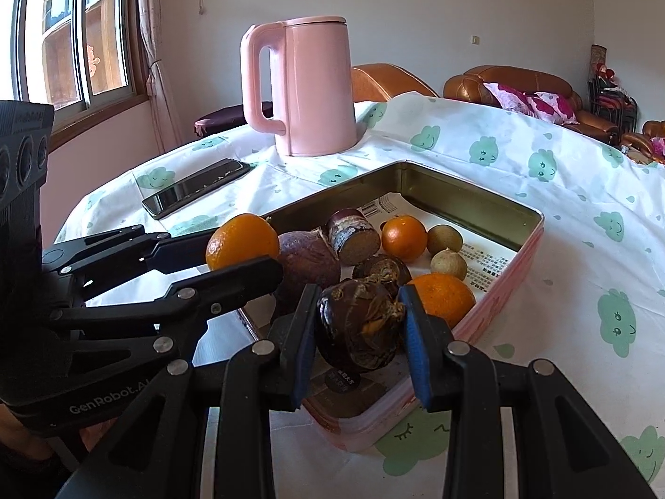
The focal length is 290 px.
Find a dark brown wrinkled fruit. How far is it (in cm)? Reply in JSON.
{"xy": [358, 317], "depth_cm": 9.8}
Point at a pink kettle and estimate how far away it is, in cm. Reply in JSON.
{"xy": [311, 60], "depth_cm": 36.6}
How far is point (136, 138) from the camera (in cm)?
146.2
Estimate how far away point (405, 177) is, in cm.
28.4
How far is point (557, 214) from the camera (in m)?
0.264
